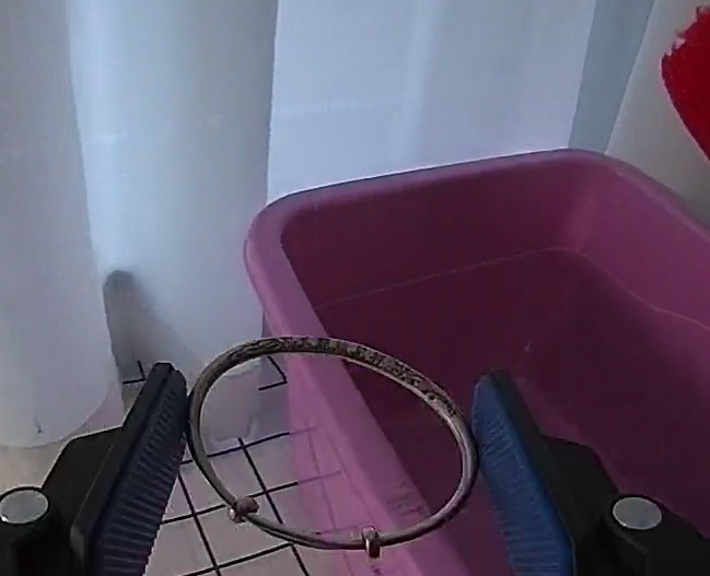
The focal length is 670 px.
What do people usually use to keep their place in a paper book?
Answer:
A bookmark
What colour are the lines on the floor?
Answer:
Black
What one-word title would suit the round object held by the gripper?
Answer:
Bangle
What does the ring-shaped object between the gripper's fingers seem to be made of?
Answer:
Metal
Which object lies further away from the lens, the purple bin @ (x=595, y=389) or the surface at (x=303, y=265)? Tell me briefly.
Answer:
That would be the purple bin @ (x=595, y=389).
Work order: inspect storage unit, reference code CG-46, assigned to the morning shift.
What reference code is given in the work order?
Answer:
The reference code in the work order is CG-46.
